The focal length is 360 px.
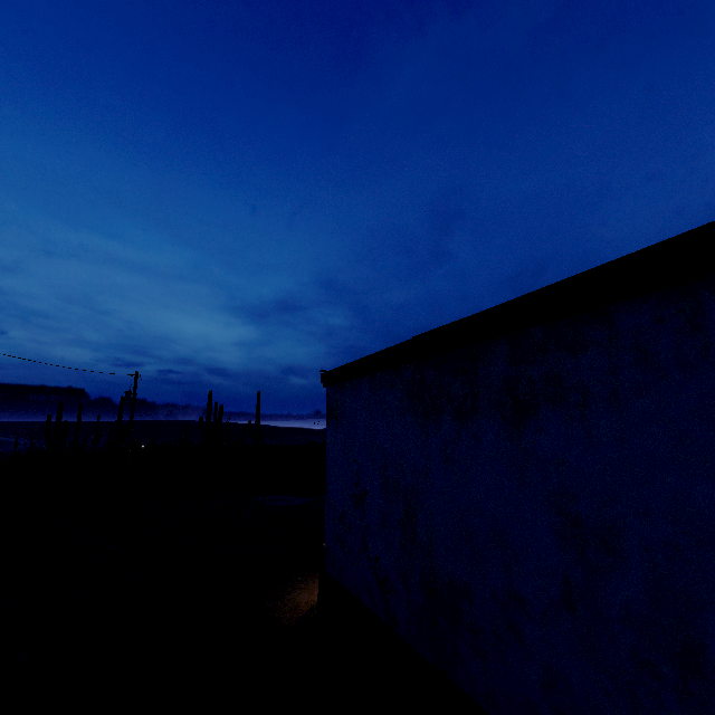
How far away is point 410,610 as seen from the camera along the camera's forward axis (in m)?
4.04

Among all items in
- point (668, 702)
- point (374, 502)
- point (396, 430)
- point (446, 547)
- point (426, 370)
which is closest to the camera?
point (668, 702)

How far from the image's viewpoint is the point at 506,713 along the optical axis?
9.40 ft

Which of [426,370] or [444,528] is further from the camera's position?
[426,370]

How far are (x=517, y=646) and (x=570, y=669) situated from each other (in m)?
0.44

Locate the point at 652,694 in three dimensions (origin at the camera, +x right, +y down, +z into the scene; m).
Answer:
(1.69, 1.93, 2.05)

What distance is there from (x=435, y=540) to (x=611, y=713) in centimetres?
175

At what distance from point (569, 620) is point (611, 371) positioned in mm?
1759

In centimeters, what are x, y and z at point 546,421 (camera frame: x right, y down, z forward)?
(146, 50, 276)

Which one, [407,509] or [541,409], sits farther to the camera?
[407,509]

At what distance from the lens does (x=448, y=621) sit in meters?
3.51

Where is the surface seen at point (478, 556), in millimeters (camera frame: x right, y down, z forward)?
(1099, 1809, 3242)

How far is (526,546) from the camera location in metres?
2.83

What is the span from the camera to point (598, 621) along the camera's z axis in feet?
7.64

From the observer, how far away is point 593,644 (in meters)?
2.34

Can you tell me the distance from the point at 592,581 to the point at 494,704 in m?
1.57

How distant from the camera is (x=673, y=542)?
202cm

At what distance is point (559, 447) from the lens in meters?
2.66

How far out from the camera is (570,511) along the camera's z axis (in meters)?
2.55

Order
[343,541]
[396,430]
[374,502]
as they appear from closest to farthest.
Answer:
1. [396,430]
2. [374,502]
3. [343,541]

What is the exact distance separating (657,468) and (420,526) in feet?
8.18

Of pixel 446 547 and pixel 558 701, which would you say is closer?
pixel 558 701

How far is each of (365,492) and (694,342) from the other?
13.6ft
